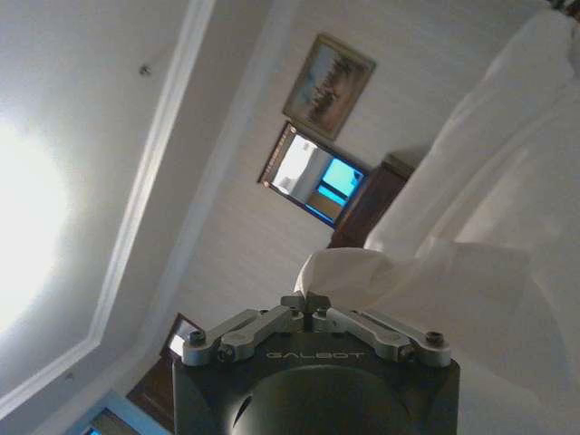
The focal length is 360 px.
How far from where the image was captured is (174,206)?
3.845m

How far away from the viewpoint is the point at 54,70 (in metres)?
1.886

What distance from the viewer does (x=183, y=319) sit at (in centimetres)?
487.1

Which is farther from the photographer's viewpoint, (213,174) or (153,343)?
(153,343)

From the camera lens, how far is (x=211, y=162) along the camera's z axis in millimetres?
3982

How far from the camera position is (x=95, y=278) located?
3.455 meters

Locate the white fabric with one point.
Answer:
(409,271)

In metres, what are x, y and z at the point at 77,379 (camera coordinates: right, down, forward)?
(-2.444, 1.869, 4.106)

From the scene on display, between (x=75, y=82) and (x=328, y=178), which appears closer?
(x=75, y=82)

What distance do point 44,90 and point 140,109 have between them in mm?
807

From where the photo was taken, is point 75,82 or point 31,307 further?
point 31,307

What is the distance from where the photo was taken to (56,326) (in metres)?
3.325

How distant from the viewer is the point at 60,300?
122.81 inches

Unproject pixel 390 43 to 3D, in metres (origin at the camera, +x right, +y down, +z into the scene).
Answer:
(0.901, -1.530, 3.067)

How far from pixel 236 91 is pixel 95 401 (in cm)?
413.4

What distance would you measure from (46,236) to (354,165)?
8.663 ft

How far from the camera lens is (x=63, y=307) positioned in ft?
10.645

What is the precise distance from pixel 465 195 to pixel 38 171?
241.5 centimetres
